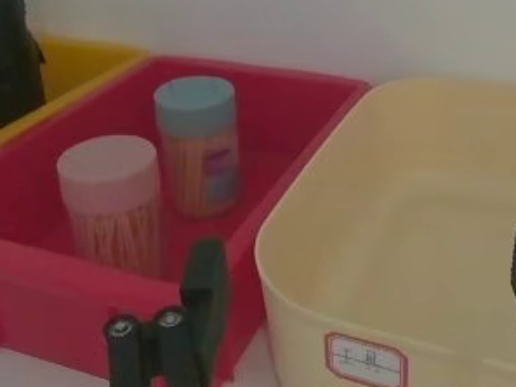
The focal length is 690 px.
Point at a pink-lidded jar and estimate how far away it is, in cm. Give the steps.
Pixel: (110, 172)
Endpoints: (66, 205), (158, 205)
Span in pixels = 158 - 66 = 92 px
Real span ≈ 4.5 cm
Depth = focal length · real span / span in pixels = 690 · 4.5 / 92 = 33.8 cm
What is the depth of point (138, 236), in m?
0.35
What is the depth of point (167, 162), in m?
0.43
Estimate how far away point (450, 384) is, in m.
0.23
